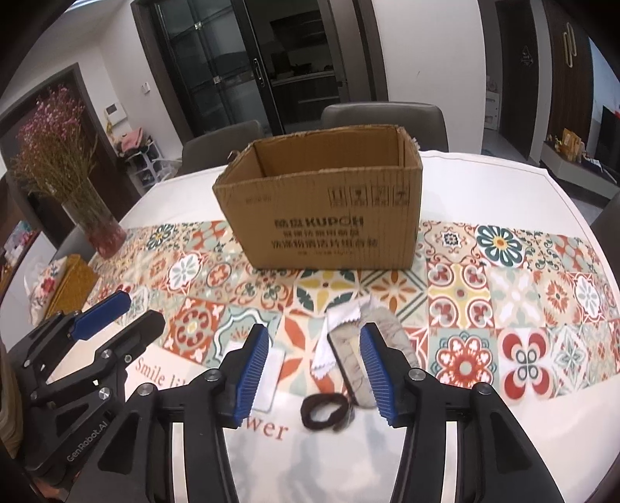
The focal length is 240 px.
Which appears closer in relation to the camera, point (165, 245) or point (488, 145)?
point (165, 245)

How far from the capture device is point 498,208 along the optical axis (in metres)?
0.345

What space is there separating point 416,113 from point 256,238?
0.581 meters

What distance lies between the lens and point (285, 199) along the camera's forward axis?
0.806ft

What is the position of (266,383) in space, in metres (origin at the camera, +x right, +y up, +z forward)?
(-0.054, -0.134, 0.246)

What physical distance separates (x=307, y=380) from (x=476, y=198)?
0.434m

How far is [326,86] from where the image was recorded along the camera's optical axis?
2.535m

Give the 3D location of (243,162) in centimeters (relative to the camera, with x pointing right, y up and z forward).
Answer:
(-10.2, 15.2, 31.5)

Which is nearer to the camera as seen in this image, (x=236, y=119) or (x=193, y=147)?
(x=193, y=147)

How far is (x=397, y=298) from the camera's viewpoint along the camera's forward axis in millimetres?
283

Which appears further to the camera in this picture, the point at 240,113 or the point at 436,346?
the point at 240,113

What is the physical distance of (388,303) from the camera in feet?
0.925

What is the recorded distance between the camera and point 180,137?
1.494 meters

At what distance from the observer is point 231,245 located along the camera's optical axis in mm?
419

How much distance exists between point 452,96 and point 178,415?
1533 millimetres

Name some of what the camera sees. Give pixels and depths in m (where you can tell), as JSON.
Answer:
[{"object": "grey patterned pouch", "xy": [350, 364], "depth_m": 0.233}, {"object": "tiled-pattern runner", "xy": [504, 294], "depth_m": 0.244}, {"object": "dark brown hair band", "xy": [326, 410]}, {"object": "yellow woven mat", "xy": [74, 286]}, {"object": "brown cardboard box", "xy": [329, 217], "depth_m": 0.254}, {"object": "thin white cloth", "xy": [323, 355], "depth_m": 0.254}]

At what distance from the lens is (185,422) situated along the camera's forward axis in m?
0.052

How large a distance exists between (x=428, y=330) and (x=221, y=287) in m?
0.301
